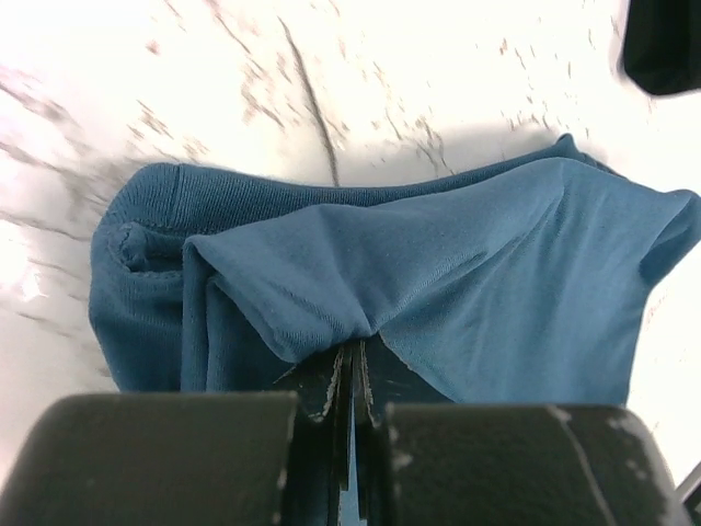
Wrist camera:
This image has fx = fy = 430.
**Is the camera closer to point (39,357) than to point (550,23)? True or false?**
True

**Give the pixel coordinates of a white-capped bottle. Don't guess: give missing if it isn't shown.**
missing

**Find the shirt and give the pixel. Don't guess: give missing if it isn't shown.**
(142,219)

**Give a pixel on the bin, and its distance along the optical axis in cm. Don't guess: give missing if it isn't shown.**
missing

